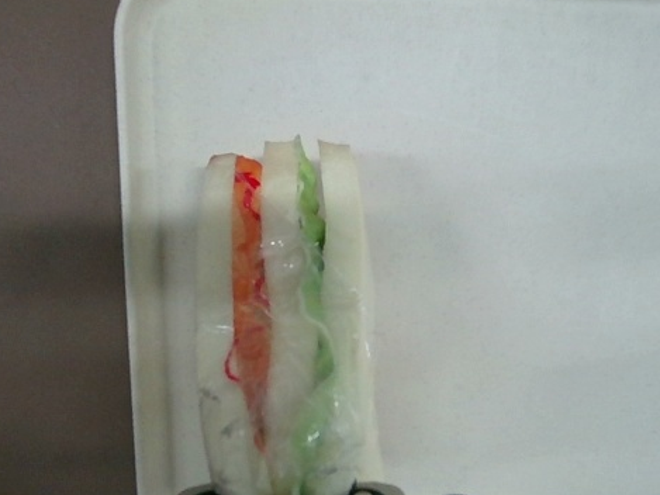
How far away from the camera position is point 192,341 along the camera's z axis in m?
0.235

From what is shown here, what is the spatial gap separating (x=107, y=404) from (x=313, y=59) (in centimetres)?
16.9

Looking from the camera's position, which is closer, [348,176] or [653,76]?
[348,176]

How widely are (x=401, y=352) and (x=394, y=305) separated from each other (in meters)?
0.021

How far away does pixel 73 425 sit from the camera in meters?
0.239

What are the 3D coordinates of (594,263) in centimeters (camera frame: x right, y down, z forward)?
(11.8, 0.7, 23.5)

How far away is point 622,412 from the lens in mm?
243

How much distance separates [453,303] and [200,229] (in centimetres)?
13.5

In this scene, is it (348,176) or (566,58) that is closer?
(348,176)

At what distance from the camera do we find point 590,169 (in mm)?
231

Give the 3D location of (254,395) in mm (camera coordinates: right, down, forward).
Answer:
(-16, 32, 118)

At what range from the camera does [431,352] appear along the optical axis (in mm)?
238

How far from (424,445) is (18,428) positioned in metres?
0.173

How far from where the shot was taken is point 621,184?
23.2 centimetres

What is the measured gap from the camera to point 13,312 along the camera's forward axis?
234 mm

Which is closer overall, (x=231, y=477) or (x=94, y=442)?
(x=231, y=477)

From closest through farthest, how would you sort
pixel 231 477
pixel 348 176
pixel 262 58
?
1. pixel 231 477
2. pixel 348 176
3. pixel 262 58

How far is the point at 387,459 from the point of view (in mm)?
242

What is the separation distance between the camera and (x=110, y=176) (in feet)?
0.750

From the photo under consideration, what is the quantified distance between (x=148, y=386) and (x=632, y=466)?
223 millimetres

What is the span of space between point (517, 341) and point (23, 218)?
214 millimetres

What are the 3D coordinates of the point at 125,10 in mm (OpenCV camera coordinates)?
(-79, -93, 219)

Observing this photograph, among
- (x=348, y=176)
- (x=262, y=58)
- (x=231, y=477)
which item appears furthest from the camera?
(x=262, y=58)
